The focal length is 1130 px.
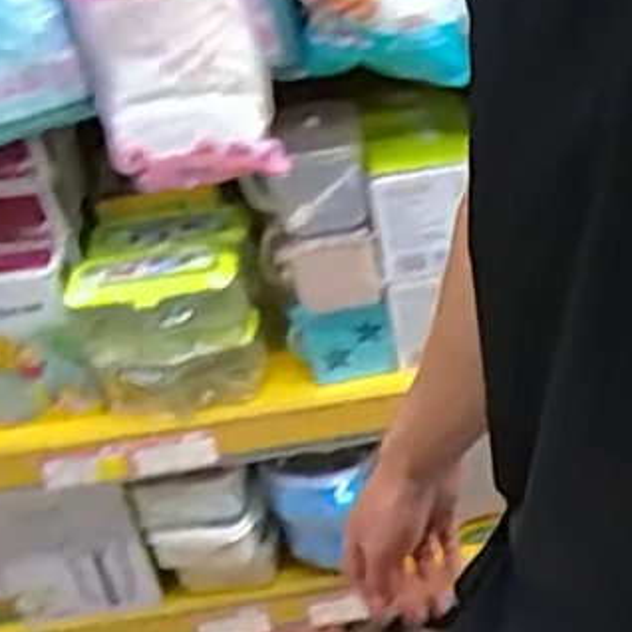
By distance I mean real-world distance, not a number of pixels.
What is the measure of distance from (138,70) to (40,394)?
0.385m

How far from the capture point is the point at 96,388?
123.1 cm

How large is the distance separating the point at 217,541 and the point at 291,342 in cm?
23.3

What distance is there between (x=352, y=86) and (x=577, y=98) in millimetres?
907

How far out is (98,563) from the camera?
4.341 feet

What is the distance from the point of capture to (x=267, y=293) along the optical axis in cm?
121.6

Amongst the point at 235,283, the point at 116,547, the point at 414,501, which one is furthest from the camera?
the point at 116,547

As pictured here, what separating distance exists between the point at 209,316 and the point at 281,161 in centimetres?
17.8

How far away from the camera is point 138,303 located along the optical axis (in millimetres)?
1112

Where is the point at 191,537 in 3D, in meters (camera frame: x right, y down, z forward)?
(-0.134, 0.243, 1.243)

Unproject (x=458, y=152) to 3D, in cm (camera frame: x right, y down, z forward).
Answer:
(14.1, -16.0, 111.0)

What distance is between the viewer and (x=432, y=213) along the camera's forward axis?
1106 mm

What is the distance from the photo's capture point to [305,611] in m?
1.338

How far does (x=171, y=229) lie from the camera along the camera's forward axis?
119.6 cm

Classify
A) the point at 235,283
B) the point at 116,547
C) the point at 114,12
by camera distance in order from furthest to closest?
the point at 116,547
the point at 235,283
the point at 114,12

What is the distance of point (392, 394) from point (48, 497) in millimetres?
396

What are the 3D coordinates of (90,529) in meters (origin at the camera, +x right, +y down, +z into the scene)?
(-0.253, 0.244, 1.305)

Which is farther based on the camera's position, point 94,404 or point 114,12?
point 94,404

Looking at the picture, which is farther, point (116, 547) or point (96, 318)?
point (116, 547)

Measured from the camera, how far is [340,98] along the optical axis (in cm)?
117.0

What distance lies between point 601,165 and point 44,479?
101.3cm

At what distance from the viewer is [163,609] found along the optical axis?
52.61 inches
